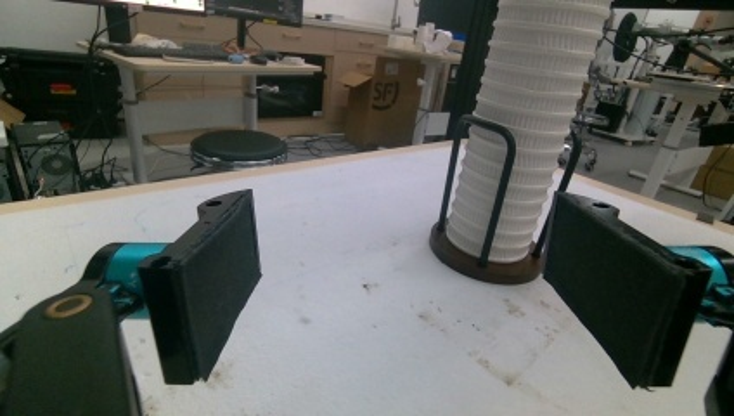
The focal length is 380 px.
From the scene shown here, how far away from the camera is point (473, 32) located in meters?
1.400

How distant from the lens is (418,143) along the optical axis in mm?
2437

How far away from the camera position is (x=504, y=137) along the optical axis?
11.04 inches

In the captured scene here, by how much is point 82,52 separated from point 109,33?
1082mm

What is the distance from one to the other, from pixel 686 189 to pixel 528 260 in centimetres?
337.9

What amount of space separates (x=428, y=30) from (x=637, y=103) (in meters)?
2.961

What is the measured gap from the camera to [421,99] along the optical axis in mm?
2346

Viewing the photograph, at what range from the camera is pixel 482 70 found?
145.0 cm

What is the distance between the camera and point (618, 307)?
0.073 m

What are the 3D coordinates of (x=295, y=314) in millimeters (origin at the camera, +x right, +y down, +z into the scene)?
(-48, 74, 255)

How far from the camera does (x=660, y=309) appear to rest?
0.207ft

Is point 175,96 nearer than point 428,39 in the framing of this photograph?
Yes

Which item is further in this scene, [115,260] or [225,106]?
[225,106]

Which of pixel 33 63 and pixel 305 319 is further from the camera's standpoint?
pixel 33 63

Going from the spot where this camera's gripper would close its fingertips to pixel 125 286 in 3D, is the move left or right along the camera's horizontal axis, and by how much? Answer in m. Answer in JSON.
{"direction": "left", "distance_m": 0.058}

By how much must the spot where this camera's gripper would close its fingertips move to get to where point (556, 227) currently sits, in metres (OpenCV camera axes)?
(0.039, -0.001, -0.015)

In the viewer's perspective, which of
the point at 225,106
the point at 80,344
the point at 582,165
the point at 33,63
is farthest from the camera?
the point at 582,165

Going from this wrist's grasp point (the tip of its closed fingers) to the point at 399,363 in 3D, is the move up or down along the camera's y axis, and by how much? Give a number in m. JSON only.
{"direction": "down", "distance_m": 0.089}

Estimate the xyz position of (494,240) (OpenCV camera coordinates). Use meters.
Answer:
(0.108, 0.029, 0.316)

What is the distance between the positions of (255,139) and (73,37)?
6.063 feet

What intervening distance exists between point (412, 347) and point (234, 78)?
2.148m

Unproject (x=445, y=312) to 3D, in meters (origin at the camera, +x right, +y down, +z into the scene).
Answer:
(0.059, 0.078, 0.276)

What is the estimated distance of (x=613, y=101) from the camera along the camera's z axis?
12.751ft

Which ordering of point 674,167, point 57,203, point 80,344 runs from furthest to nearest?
point 674,167 > point 57,203 > point 80,344

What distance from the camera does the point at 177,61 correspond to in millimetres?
1305

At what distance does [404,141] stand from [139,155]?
5.933 feet

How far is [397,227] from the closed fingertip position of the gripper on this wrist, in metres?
0.279
